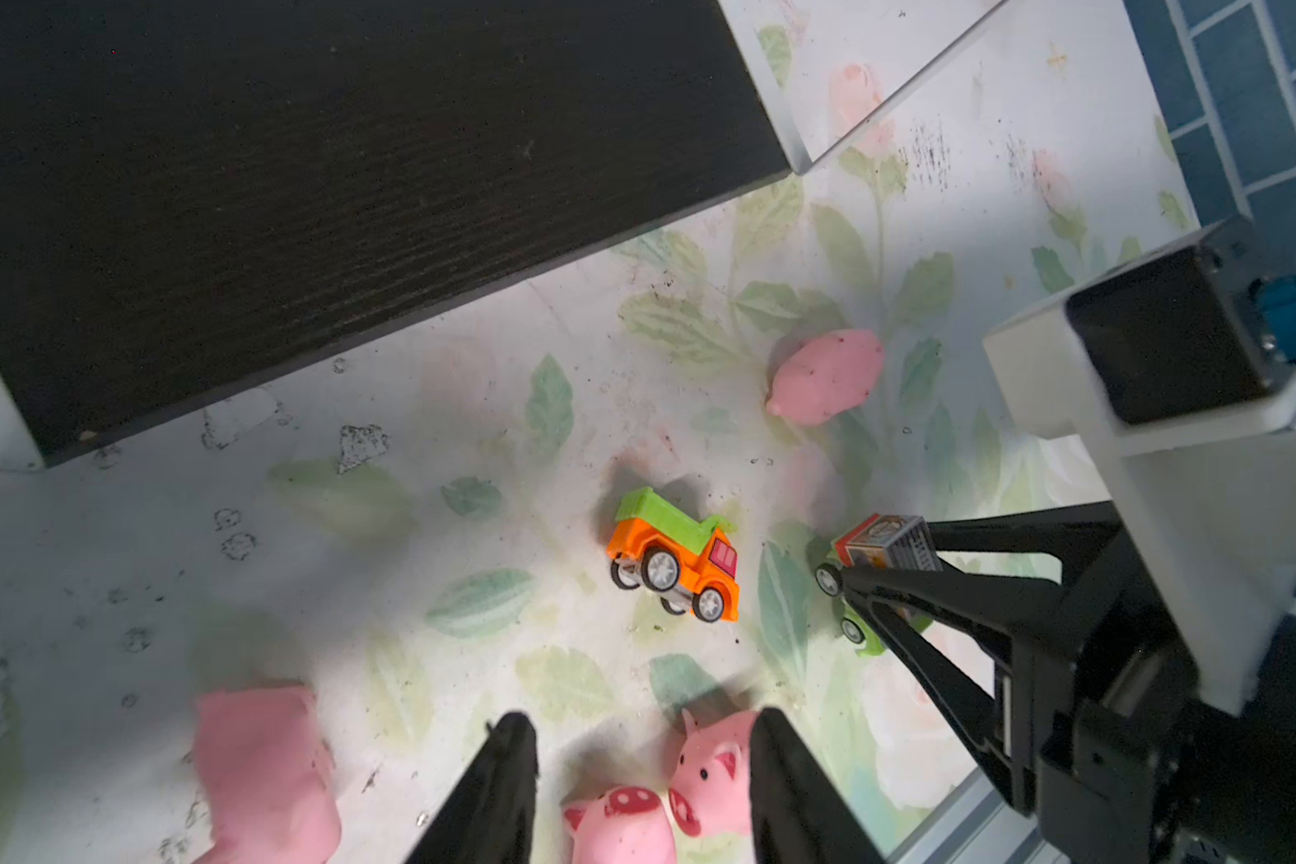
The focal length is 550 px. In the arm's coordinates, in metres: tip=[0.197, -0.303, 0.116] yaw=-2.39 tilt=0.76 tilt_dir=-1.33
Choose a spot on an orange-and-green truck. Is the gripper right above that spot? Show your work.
Orange-and-green truck: at (672, 564)
Spot straight below the gripper: (514, 616)
Error right in the image ≈ 0.045 m
Error up in the image ≈ 0.016 m
Image right, in the arm's axes = (cos(yaw), sin(yaw)) = (cos(-2.39), sin(-2.39)) = (-0.731, -0.683)
Image up, in the arm's axes = (-sin(yaw), cos(yaw)) = (0.683, -0.731)
Move = error right * image right + error up * image up = 0.045 * (-0.731, -0.683) + 0.016 * (0.683, -0.731) = (-0.022, -0.042) m
New position = tip + move = (0.197, -0.303) + (-0.022, -0.042) = (0.175, -0.345) m
Distance to move = sqrt((-0.022)^2 + (-0.042)^2) = 0.047 m
Lined up (within 0.02 m)? 0.047 >= 0.02, so no
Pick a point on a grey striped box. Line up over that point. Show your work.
Grey striped box: at (884, 547)
Spot straight below the gripper: (514, 616)
Error right in the image ≈ 0.134 m
Error up in the image ≈ 0.020 m
Image right, in the arm's axes = (cos(yaw), sin(yaw)) = (cos(-2.39), sin(-2.39)) = (-0.731, -0.683)
Image up, in the arm's axes = (-sin(yaw), cos(yaw)) = (0.683, -0.731)
Move = error right * image right + error up * image up = 0.134 * (-0.731, -0.683) + 0.020 * (0.683, -0.731) = (-0.084, -0.106) m
New position = tip + move = (0.197, -0.303) + (-0.084, -0.106) = (0.113, -0.409) m
Distance to move = sqrt((-0.084)^2 + (-0.106)^2) = 0.135 m
Lined up already (within 0.02 m)? 0.135 >= 0.02, so no
